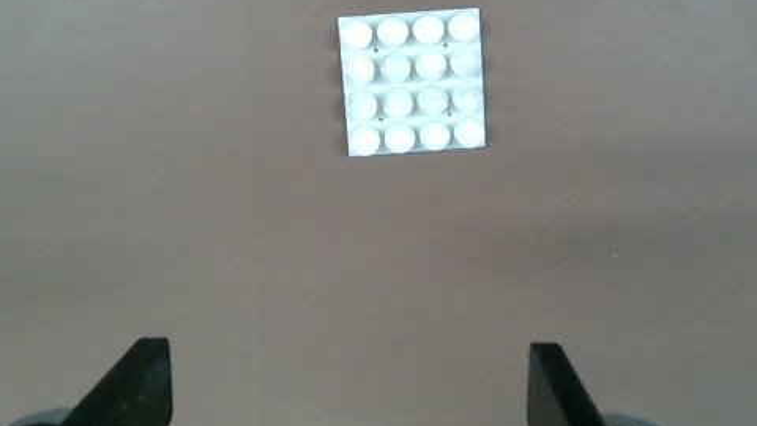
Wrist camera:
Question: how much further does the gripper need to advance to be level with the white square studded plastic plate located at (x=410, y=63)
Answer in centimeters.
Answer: 40.1 cm

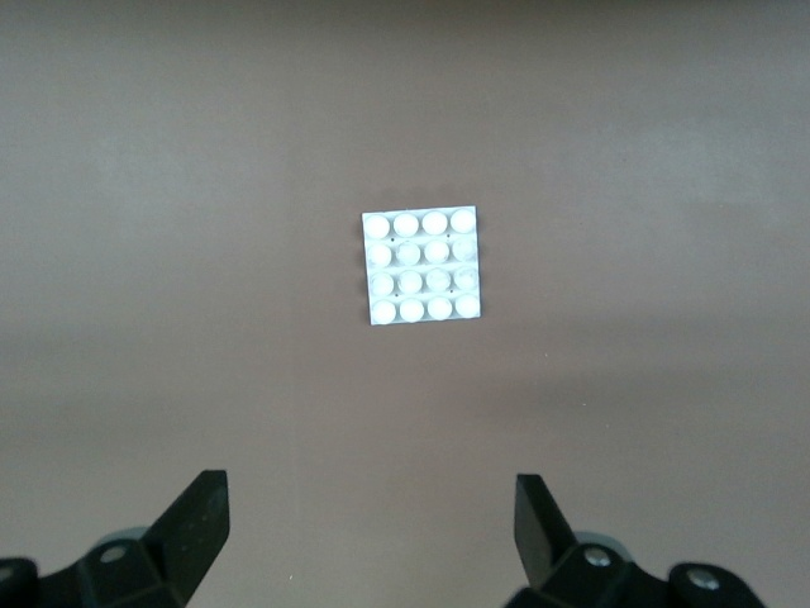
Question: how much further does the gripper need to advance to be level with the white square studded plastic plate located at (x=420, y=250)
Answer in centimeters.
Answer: 40.2 cm

